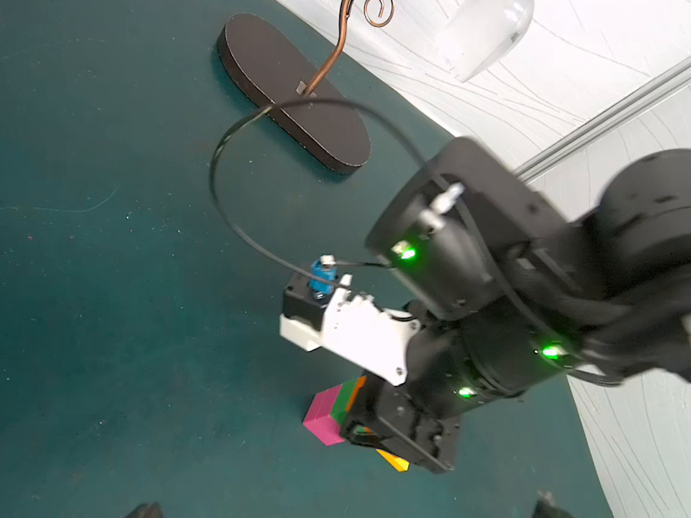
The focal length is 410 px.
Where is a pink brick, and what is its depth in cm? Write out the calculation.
Pixel: (319, 423)
Endpoints: (322, 392), (324, 444)
Size in pixels = sqrt((324 - 322)**2 + (444 - 392)**2) = 52 px
True size ~ 4.2 cm
Depth = focal length * true size / size in pixels = 410 * 4.2 / 52 = 33.1 cm
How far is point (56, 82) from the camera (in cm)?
31.3
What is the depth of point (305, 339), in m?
0.250
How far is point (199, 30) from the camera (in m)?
0.436
